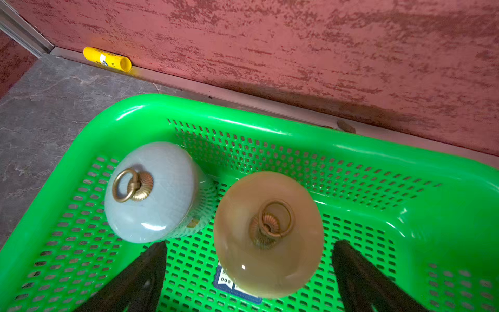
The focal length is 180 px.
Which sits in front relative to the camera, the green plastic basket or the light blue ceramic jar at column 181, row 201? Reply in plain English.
It looks like the light blue ceramic jar is nearer.

